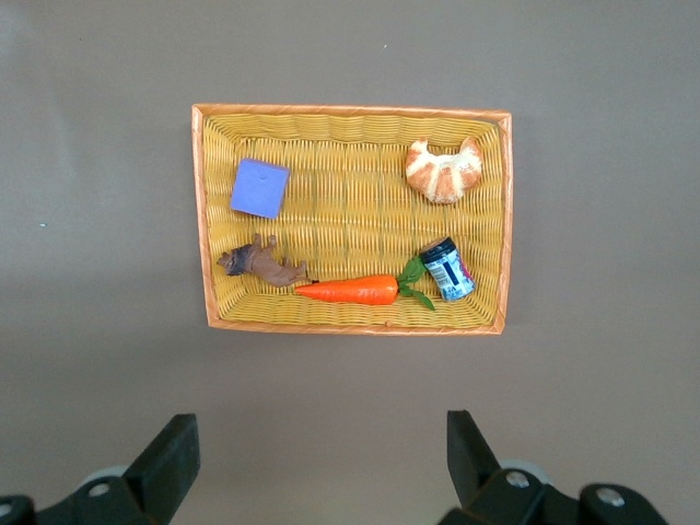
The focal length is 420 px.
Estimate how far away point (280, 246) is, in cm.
60.0
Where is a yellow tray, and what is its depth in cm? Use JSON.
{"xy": [353, 219], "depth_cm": 59.6}
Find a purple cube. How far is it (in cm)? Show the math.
Location: (260, 181)
Opposite edges: (252, 214), (265, 163)
Apparent size = sqrt((265 - 252)**2 + (214 - 163)**2) = 53 px
Real size ~ 6.5 cm
Distance from the camera = focal length * real size / apparent size = 420 * 6.5 / 53 = 51.5 cm
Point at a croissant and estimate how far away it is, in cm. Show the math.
Location: (441, 177)
Opposite edges: (406, 170), (481, 170)
Apparent size = 481 - 406 = 75 px
Real size ~ 9.6 cm
Distance from the camera = focal length * real size / apparent size = 420 * 9.6 / 75 = 53.8 cm
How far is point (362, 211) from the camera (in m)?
0.59
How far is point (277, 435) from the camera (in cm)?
63.7
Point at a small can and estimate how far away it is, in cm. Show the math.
Location: (441, 257)
Opposite edges: (433, 241), (461, 297)
Apparent size = sqrt((461 - 433)**2 + (297 - 241)**2) = 63 px
Real size ~ 8.3 cm
Distance from the camera = focal length * real size / apparent size = 420 * 8.3 / 63 = 55.3 cm
